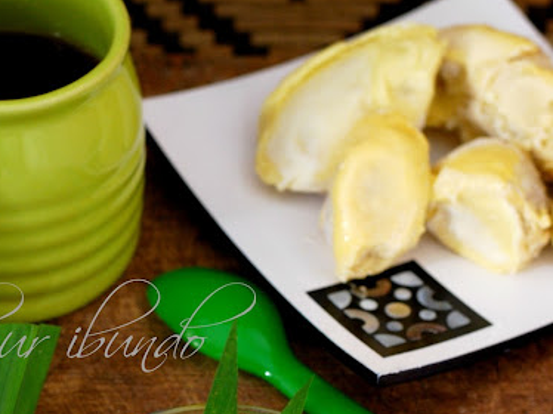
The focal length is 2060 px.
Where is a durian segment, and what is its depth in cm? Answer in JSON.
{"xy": [343, 101], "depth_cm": 68.8}
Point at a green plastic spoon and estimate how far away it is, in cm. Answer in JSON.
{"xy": [340, 413], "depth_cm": 60.9}
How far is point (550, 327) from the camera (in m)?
0.65
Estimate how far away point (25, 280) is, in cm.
64.3
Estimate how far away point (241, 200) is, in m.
0.70
